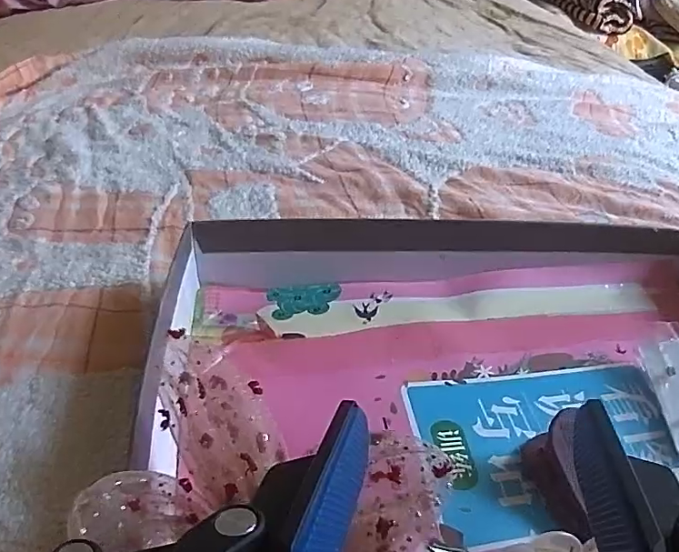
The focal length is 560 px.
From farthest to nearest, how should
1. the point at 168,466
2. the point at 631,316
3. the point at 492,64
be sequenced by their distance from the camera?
the point at 492,64, the point at 631,316, the point at 168,466

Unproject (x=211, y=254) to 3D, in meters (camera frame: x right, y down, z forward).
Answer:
(-0.064, -0.011, 0.275)

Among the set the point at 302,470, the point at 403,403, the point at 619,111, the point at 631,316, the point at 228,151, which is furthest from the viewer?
the point at 619,111

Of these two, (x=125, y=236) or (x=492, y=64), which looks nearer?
(x=125, y=236)

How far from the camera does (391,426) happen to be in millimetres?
216

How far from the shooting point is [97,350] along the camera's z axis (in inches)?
9.60

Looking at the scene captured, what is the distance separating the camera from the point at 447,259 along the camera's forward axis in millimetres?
290

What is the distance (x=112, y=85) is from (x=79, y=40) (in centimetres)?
32.9

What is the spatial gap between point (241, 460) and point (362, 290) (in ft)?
0.506

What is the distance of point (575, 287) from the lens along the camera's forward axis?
296 mm

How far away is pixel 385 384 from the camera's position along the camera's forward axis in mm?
238

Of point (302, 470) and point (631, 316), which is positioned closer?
point (302, 470)

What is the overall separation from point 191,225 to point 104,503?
0.530 ft

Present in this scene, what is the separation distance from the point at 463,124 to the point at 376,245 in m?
0.272

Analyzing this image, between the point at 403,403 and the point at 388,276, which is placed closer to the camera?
the point at 403,403

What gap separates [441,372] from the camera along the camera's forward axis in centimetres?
24.4

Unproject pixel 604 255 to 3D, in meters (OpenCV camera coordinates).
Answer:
(0.152, -0.013, 0.298)

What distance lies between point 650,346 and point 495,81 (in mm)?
447

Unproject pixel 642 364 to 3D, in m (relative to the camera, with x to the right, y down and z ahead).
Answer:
(0.149, 0.045, 0.248)

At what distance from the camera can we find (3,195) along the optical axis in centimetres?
35.5

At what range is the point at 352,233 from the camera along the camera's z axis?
28.0 centimetres

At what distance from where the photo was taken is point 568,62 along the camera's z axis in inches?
30.86

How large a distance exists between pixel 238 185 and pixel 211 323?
0.456ft
